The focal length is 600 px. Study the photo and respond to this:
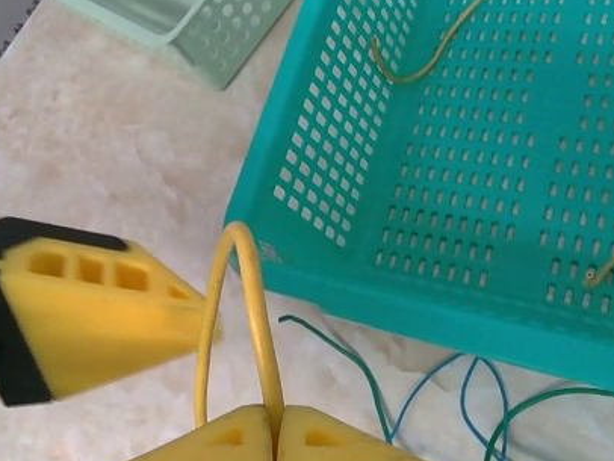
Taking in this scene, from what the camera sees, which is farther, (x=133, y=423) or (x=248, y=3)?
(x=248, y=3)

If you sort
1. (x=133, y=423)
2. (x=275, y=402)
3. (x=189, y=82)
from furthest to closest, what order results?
(x=189, y=82)
(x=133, y=423)
(x=275, y=402)

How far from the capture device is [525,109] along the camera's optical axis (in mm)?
374

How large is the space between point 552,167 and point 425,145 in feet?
0.26

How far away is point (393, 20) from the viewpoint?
1.284 feet

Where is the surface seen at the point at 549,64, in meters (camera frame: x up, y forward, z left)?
(0.105, 0.380, -0.153)

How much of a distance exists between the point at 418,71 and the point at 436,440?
23.6 centimetres

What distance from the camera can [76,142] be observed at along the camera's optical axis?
0.51m

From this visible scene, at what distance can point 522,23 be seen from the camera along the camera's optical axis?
39.7 cm

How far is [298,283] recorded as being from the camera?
27.1 centimetres

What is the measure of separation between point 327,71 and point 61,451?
30.6 cm

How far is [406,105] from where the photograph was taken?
40.2 centimetres

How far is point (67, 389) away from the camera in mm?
187

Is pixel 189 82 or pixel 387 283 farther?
pixel 189 82

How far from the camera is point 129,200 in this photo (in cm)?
46.0

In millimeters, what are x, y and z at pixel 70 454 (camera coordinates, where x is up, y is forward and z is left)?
(-152, 396, 160)

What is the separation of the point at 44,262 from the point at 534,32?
345mm

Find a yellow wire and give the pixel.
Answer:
[262,330]
